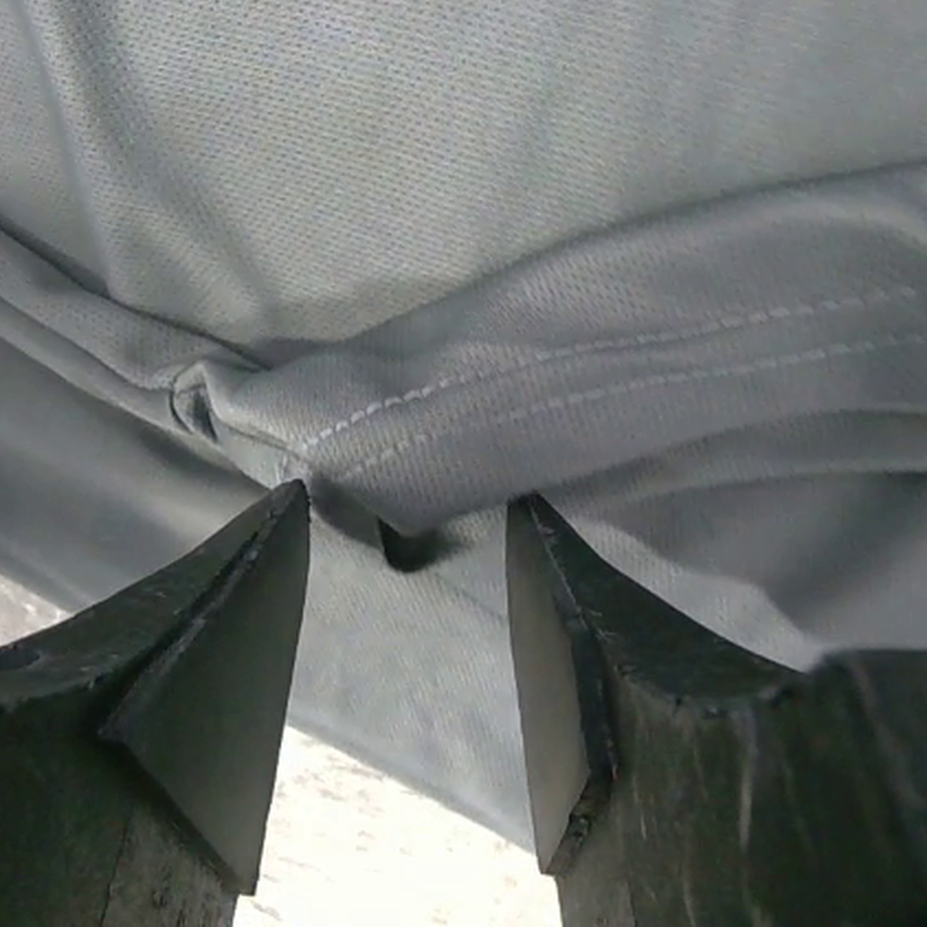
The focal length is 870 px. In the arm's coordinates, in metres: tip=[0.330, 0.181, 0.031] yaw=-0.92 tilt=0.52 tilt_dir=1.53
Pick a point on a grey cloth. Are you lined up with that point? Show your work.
Grey cloth: at (677, 207)
Going straight down, the gripper lands at: (404, 502)
Offset right in the image ≈ 0.036 m
Offset up in the image ≈ 0.053 m
Image right, in the arm's axes = (cos(yaw), sin(yaw)) = (cos(-0.92), sin(-0.92)) = (0.606, -0.796)
Image up, in the arm's axes = (-sin(yaw), cos(yaw)) = (0.796, 0.606)
Move = offset right · image right + offset up · image up = 0.036 · (0.606, -0.796) + 0.053 · (0.796, 0.606) = (0.064, 0.003) m
Target = tip + move = (0.330, 0.181) + (0.064, 0.003) = (0.394, 0.184) m
Distance to move = √(0.064² + 0.003²) = 0.064 m
Lined up (within 0.02 m)? 0.064 ≥ 0.02, so no
